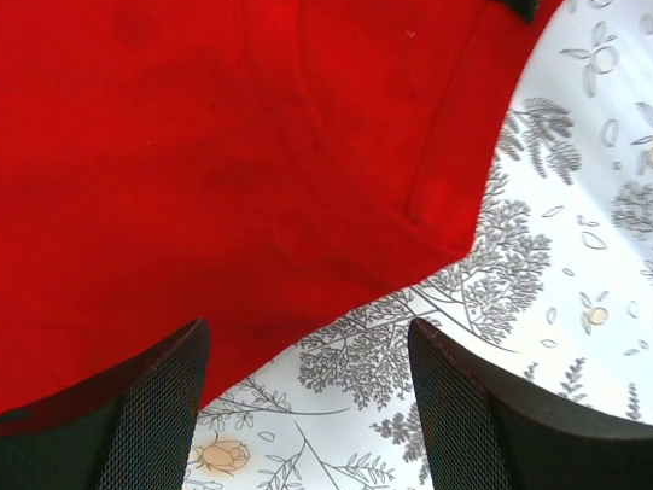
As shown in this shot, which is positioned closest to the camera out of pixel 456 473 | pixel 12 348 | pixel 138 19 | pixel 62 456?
pixel 62 456

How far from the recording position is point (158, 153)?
0.153m

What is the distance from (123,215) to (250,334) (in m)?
0.063

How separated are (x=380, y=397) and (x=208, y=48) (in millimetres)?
142

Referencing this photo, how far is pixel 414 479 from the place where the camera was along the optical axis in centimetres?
20.4

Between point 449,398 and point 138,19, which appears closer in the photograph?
point 449,398

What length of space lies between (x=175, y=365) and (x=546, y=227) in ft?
0.448

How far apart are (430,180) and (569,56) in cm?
5.9

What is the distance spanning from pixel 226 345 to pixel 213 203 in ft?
0.179

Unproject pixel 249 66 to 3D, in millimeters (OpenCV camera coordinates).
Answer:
(-24, -55, 148)

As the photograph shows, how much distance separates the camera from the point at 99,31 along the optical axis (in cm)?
14.1

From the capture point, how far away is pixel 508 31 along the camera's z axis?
0.498ft

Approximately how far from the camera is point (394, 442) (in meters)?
0.197

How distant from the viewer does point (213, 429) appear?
0.188 m

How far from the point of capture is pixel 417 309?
0.589ft

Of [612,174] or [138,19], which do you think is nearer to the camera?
[138,19]

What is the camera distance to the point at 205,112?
0.151 m

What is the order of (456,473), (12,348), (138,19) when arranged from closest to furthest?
(456,473), (138,19), (12,348)

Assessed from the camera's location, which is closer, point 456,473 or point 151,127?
point 456,473

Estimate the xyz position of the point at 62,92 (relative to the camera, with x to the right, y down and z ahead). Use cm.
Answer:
(-8.2, -4.7, 14.5)

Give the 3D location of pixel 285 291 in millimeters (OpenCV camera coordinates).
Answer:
(-15, 17, 171)

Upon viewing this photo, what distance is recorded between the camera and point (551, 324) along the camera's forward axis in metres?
0.186

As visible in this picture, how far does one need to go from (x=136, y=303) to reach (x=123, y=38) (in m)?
0.087
